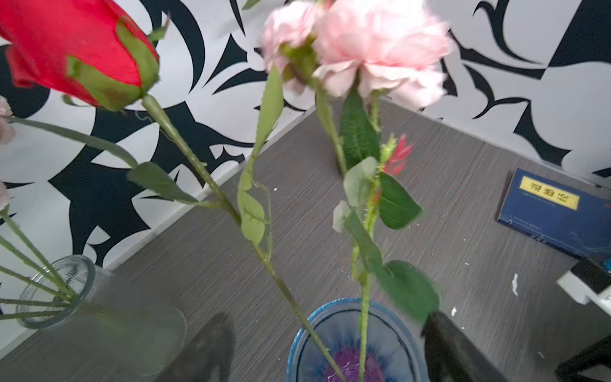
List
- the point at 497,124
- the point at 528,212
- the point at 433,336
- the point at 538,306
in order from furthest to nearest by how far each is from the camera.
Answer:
1. the point at 497,124
2. the point at 528,212
3. the point at 538,306
4. the point at 433,336

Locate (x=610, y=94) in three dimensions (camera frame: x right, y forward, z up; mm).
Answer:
(557, 453, 164)

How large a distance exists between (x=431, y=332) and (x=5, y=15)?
0.172m

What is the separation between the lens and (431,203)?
53.4cm

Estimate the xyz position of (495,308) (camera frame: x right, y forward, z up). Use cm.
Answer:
(29.0, 41.2, -16.7)

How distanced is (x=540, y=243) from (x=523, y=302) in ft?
0.374

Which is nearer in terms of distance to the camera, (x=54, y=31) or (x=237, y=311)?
(x=54, y=31)

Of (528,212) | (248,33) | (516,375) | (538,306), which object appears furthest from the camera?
(248,33)

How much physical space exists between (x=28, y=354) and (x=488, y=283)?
0.726m

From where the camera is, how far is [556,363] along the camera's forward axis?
14.34 inches

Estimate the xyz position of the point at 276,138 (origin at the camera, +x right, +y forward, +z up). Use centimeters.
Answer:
(-7.0, 71.0, 12.7)

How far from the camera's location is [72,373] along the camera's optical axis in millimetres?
453

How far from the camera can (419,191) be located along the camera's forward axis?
55.6cm

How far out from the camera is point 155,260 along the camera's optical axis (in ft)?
1.789

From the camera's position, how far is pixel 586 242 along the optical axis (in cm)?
43.5

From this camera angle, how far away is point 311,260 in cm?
50.1

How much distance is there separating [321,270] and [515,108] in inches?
21.44

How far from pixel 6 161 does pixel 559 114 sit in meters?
0.943

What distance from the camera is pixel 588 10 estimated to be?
410mm

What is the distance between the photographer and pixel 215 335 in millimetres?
87

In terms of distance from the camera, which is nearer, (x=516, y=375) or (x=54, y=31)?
(x=54, y=31)

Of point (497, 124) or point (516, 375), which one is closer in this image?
point (516, 375)

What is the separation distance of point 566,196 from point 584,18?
29.2 cm
